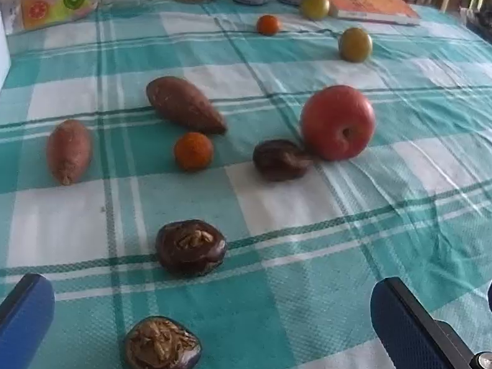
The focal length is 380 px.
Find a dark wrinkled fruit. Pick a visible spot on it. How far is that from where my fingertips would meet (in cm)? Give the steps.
Where the fingertips would meet: at (209, 269), depth ≈ 13.1 cm
Dark wrinkled fruit: at (189, 246), depth ≈ 24.2 cm
Forward = object depth - fingertip depth = 24.2 - 13.1 = 11.1 cm
Right of the fingertips ≈ -1.3 cm
Down from the fingertips ≈ 1.5 cm
Distance = √(forward² + right² + down²) = √(11.1² + (-1.3)² + 1.5²) = 11.3 cm
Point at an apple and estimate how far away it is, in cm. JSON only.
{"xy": [337, 115], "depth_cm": 30.4}
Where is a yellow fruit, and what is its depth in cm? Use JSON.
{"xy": [355, 42], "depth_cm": 47.5}
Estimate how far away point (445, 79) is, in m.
0.491
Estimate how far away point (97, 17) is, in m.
0.562
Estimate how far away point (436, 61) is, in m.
0.529
